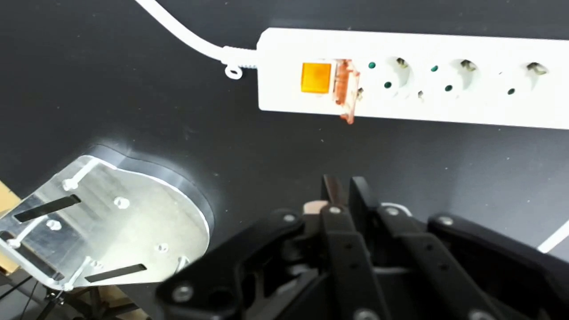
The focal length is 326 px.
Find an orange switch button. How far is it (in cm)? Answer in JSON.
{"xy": [316, 78], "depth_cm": 22.3}
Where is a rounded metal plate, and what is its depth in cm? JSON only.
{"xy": [133, 221], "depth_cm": 34.5}
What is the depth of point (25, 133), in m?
0.317
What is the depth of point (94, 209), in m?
0.341
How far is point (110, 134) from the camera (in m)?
0.308
